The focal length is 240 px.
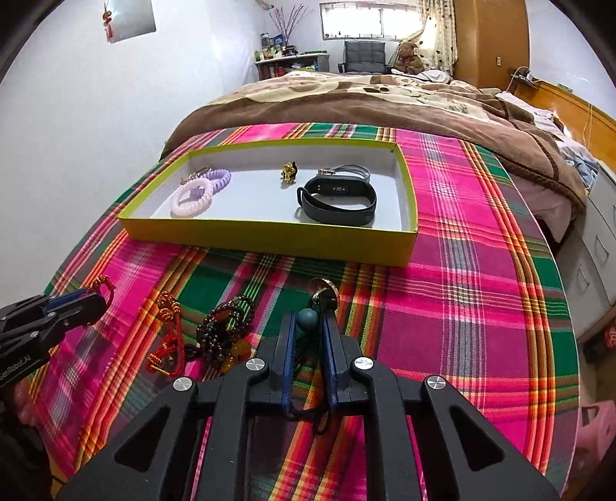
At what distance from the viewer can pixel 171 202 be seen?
232mm

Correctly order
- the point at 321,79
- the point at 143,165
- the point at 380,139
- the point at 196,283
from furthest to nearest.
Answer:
1. the point at 143,165
2. the point at 321,79
3. the point at 380,139
4. the point at 196,283

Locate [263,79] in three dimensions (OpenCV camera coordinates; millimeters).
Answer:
(-486, -2071, 2133)

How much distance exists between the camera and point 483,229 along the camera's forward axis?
0.171 m

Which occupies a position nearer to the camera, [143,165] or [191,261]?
[191,261]

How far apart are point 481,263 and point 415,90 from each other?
1.068m

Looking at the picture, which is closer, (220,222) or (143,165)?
(220,222)

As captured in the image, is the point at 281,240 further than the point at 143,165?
No

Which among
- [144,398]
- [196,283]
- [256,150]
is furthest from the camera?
[256,150]

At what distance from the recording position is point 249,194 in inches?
9.26

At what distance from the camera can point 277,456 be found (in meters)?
0.088

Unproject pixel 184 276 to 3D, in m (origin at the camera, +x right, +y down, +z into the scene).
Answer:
(-0.098, 0.014, 0.173)

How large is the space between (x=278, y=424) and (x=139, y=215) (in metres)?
0.255

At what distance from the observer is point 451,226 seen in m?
0.178

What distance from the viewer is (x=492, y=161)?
0.851 ft

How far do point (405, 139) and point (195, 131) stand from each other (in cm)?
75.5

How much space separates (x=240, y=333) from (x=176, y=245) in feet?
0.407

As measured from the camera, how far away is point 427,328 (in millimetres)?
125

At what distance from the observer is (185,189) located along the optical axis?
243 mm

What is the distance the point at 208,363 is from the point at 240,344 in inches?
1.16

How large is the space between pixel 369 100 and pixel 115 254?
0.873 metres

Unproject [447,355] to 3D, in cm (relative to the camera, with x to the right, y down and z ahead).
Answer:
(8.2, 5.6, 11.2)

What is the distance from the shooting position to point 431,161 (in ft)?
0.844
